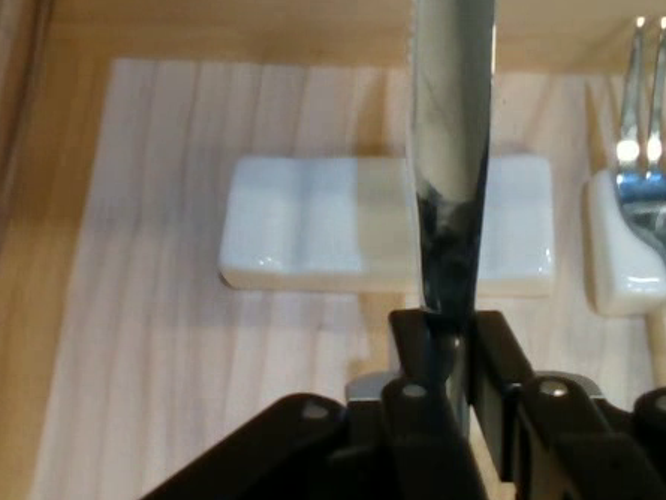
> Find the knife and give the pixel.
(452, 119)
